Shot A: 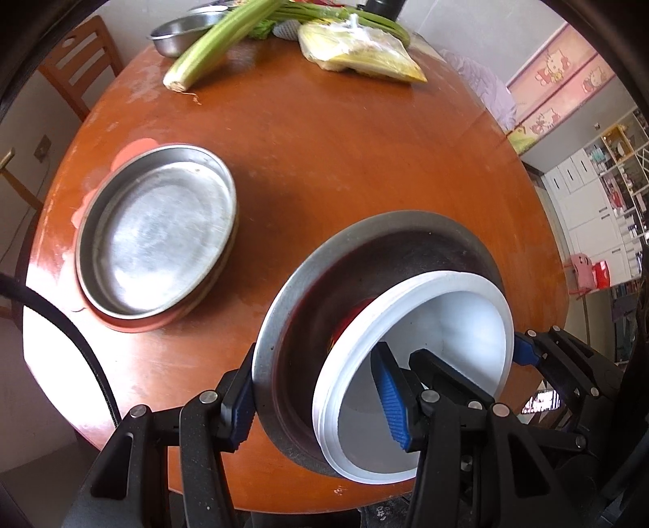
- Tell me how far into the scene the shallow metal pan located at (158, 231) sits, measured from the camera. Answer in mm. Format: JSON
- {"result_mm": 153}
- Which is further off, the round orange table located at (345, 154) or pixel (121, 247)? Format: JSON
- {"result": "round orange table located at (345, 154)"}
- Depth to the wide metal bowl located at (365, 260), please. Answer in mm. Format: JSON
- {"result_mm": 102}
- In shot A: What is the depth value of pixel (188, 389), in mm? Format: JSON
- {"result_mm": 155}
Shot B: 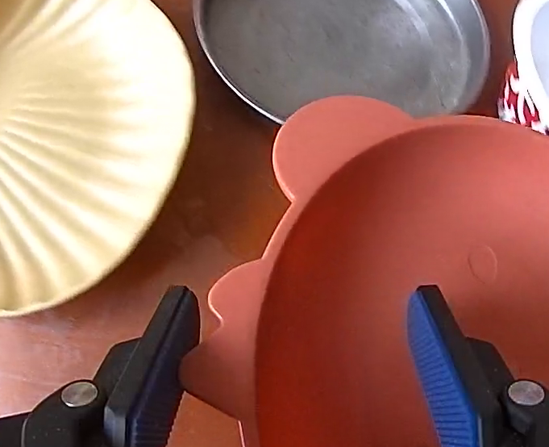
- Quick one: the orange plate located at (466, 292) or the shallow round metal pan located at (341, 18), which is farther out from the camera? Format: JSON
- {"result": "shallow round metal pan"}
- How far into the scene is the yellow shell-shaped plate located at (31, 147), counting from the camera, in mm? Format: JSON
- {"result_mm": 189}
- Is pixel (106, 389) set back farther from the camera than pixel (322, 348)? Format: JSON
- {"result": false}
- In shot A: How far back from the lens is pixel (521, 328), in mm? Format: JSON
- {"result_mm": 246}
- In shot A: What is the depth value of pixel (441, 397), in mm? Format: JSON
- {"result_mm": 73}
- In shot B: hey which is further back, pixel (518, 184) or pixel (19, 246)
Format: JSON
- {"result": "pixel (19, 246)"}
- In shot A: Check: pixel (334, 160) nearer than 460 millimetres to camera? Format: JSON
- {"result": true}
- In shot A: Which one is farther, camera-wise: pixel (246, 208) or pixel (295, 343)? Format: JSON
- {"result": "pixel (246, 208)"}
